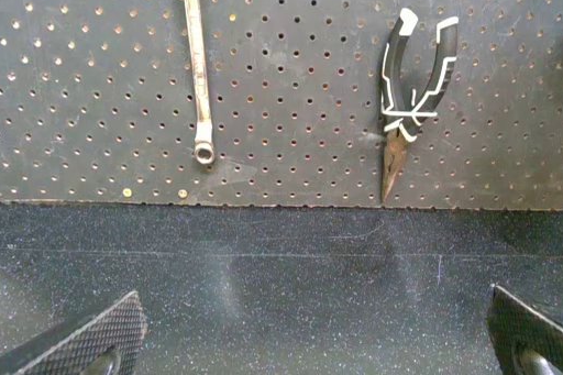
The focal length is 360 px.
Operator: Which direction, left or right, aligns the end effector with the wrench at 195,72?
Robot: Left
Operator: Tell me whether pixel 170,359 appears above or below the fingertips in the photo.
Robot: Below
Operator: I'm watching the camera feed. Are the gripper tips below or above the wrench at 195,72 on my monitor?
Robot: Below
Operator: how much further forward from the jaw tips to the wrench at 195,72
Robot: ~0.223 meters
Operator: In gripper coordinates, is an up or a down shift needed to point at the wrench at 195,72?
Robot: Up
